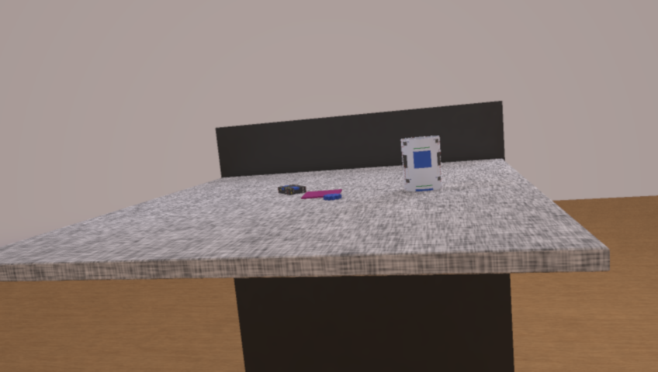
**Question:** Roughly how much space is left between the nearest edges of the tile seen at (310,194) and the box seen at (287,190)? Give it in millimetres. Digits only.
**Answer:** 15

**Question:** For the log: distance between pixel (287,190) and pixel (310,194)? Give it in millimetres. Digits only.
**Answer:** 79

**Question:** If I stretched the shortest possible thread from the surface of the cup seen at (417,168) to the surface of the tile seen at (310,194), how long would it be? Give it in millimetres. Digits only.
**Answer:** 153

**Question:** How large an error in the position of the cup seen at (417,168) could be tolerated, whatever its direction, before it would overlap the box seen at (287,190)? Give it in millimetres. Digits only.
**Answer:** 254

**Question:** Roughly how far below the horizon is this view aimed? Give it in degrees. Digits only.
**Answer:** 8

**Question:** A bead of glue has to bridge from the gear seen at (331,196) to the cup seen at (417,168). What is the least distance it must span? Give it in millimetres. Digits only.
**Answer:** 151

